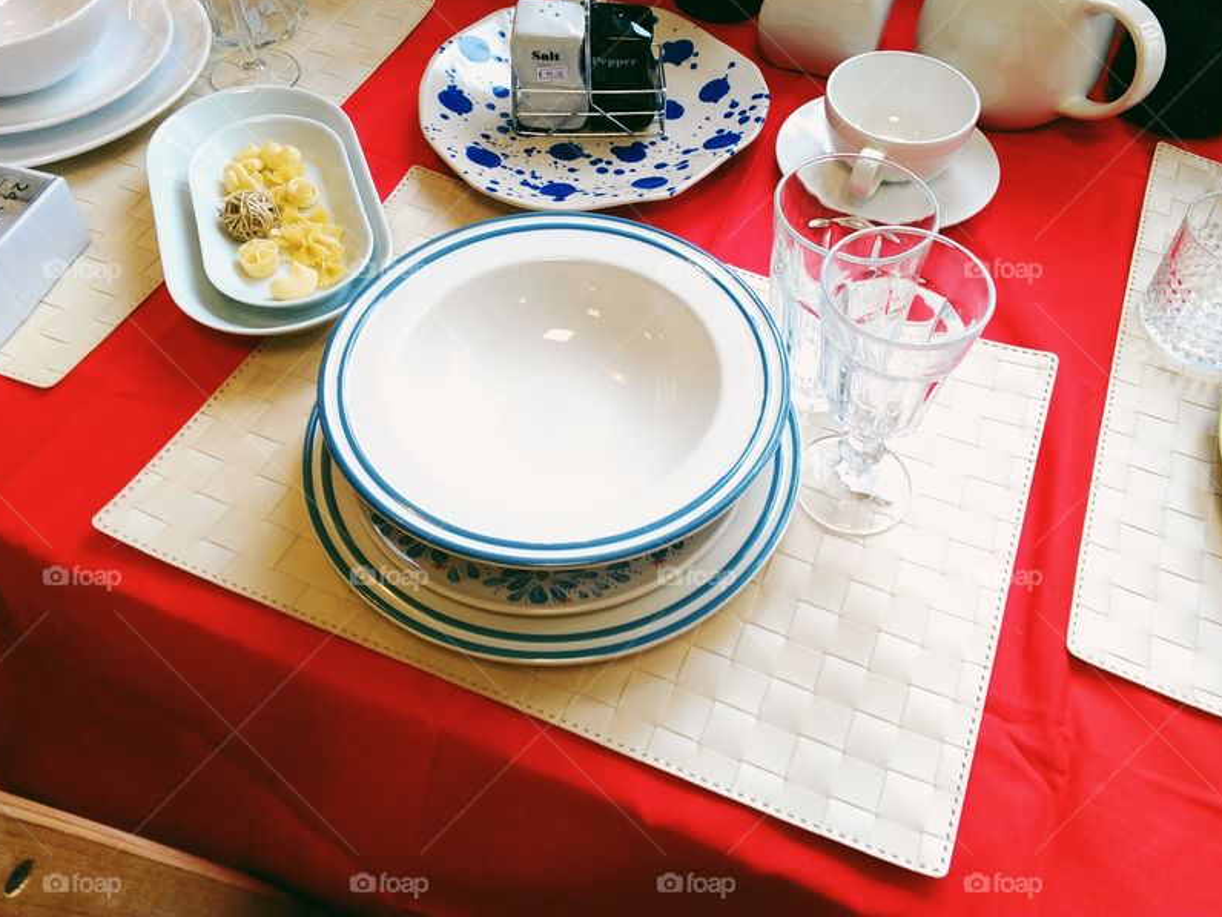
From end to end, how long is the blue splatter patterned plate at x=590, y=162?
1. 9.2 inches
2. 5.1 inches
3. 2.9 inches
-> 1
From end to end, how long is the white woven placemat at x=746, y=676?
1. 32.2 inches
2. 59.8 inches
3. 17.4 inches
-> 3
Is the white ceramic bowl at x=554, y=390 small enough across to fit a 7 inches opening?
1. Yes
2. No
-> 2
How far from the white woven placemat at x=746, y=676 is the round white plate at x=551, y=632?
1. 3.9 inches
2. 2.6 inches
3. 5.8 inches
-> 1
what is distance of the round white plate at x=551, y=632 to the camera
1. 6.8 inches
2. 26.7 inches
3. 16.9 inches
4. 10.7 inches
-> 2
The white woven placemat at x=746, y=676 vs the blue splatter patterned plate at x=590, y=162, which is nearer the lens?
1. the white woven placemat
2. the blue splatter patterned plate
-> 1
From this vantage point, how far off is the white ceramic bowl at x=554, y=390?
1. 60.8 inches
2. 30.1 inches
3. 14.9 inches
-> 2
